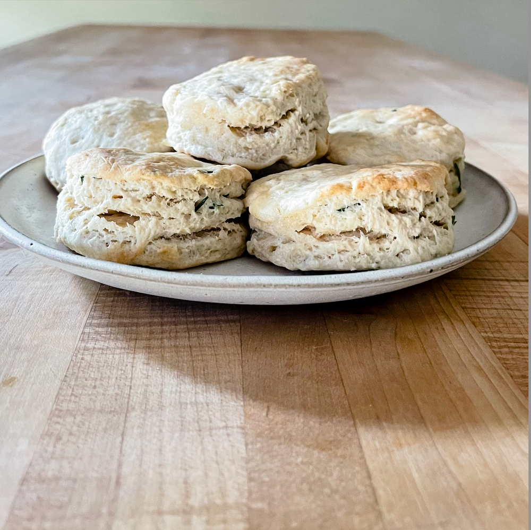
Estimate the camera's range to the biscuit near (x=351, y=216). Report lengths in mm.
333 millimetres.
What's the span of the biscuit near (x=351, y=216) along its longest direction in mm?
72 millimetres end to end.
